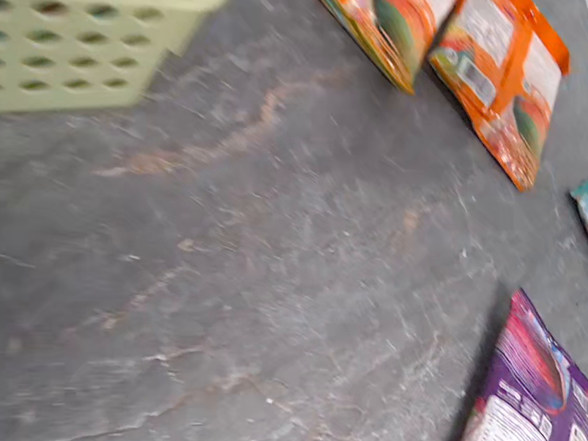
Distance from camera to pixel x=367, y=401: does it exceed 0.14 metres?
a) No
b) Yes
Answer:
b) Yes
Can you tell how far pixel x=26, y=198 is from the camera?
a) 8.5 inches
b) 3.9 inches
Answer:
a) 8.5 inches
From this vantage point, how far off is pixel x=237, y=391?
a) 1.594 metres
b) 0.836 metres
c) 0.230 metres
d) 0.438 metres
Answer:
c) 0.230 metres
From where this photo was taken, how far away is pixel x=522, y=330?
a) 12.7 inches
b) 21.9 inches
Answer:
a) 12.7 inches
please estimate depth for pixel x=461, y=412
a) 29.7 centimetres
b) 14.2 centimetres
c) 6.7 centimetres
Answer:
a) 29.7 centimetres
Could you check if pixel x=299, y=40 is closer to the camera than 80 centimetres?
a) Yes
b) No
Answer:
a) Yes
